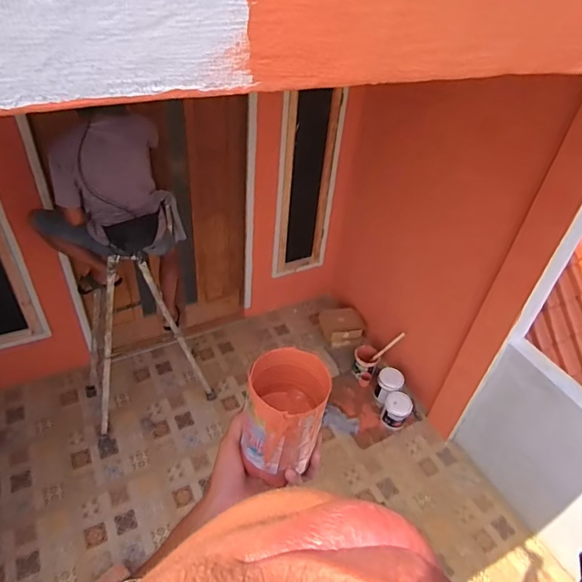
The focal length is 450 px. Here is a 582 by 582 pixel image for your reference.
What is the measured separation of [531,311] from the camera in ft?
7.591

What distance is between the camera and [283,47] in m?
0.205

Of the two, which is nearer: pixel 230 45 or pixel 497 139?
pixel 230 45

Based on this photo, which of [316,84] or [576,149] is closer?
[316,84]

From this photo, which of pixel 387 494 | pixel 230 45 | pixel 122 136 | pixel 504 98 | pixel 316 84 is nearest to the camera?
pixel 230 45

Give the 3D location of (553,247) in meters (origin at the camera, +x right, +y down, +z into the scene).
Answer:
(1.208, -0.198, 2.082)

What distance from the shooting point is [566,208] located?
2.002 metres

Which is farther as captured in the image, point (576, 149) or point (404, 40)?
point (576, 149)

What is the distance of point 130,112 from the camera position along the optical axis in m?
1.860

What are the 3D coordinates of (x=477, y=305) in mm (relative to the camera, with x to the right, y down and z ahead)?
(1100, 85, 2662)

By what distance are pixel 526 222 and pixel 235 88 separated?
2.335 m

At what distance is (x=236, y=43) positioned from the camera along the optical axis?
0.641 feet

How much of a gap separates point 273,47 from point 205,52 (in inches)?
1.25

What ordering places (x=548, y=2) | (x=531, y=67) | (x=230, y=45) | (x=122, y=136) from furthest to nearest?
(x=122, y=136) → (x=531, y=67) → (x=548, y=2) → (x=230, y=45)

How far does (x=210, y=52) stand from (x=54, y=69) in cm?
6.2

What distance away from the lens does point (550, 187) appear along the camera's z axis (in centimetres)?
207.0

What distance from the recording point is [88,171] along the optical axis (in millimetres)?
1880

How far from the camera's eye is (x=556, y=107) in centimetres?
196.3

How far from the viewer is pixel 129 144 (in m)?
1.915

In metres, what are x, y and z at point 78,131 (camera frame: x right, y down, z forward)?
(-0.849, -0.637, 1.801)

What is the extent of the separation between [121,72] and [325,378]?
0.366 metres

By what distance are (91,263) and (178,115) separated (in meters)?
0.936

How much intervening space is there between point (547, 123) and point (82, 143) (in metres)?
2.010
